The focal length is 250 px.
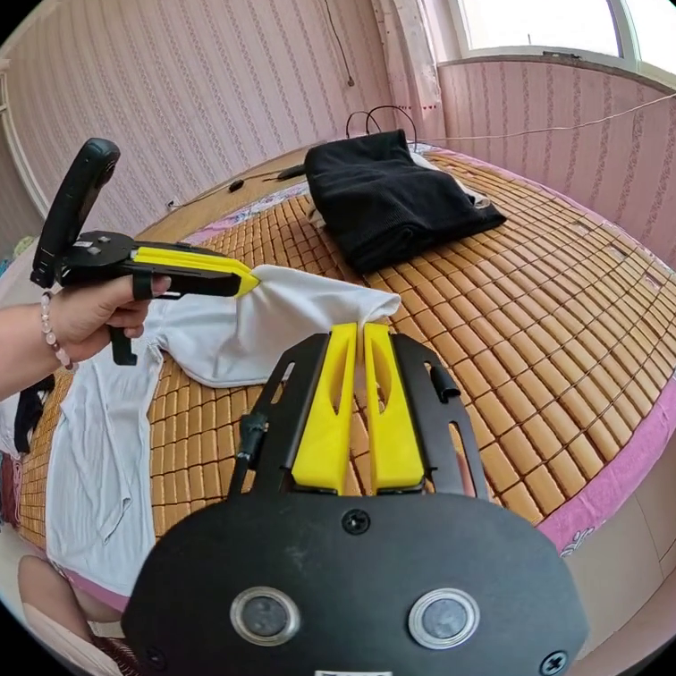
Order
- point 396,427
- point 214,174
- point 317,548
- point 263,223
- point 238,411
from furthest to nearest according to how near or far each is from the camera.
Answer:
point 214,174 > point 263,223 > point 238,411 > point 396,427 > point 317,548

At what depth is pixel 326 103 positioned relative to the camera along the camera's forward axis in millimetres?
1256

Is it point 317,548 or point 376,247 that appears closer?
point 317,548

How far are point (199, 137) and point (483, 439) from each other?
2013 mm

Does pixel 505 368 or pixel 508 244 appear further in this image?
pixel 508 244

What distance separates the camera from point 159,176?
1.253 metres

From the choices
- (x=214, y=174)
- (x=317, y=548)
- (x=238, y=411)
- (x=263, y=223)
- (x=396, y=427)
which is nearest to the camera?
(x=317, y=548)

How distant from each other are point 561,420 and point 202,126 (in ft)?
6.755

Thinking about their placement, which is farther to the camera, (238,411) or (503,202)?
(503,202)

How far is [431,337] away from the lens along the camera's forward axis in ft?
0.901

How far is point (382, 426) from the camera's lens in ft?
0.233

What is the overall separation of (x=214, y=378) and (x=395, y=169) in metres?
0.470

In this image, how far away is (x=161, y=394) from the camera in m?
0.353

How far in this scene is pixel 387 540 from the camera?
0.041 meters

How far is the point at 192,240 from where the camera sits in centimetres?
78.5

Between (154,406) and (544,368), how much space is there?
54.4 cm

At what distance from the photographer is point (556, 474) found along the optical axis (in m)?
0.147

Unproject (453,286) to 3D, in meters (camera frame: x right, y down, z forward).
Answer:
(0.156, -0.069, 0.309)

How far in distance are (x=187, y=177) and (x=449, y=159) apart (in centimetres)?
167.5

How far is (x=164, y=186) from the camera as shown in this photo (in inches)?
51.76

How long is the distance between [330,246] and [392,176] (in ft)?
0.569

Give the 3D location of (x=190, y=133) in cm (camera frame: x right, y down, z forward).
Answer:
(-100.8, -130.5, 113.5)

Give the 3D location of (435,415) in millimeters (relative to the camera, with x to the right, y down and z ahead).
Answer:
(30, 24, 72)
